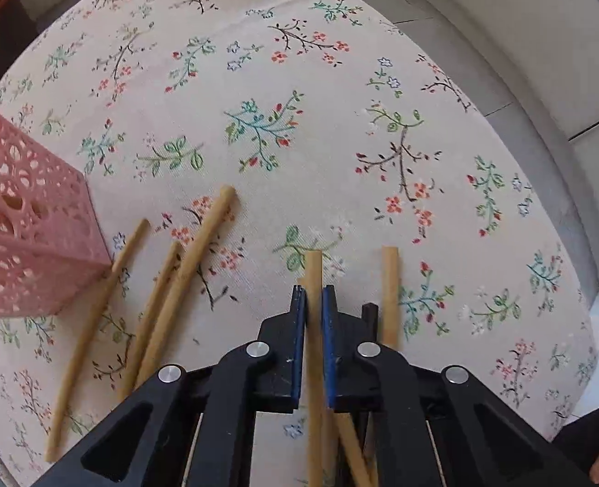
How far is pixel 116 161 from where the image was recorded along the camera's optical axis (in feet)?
0.47

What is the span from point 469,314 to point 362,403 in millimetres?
112

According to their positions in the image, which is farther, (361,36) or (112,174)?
(361,36)

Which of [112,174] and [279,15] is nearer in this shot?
[112,174]

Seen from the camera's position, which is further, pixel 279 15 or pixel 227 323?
pixel 279 15

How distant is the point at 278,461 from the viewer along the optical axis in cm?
12.7

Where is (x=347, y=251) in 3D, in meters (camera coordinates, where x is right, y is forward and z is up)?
(0.025, 0.143, -0.004)

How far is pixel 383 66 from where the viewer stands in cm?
15.9

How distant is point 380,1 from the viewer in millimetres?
489

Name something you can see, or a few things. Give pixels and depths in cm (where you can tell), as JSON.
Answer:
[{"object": "bamboo chopstick", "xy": [314, 293], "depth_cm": 12.9}, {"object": "pink lattice holder", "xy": [17, 237]}, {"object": "table", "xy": [362, 63], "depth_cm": 15.8}]

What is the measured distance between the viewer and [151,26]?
0.15m

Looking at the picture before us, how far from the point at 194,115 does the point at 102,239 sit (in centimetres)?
9.0

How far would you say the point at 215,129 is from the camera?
14.7cm

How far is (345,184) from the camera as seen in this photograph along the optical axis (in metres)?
0.15

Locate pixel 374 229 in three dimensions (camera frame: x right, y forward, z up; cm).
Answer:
(3.9, 14.5, 0.7)

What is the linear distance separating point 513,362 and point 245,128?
22.9 centimetres

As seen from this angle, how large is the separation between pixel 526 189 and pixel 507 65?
1.817ft

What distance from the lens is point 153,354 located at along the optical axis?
0.13 m
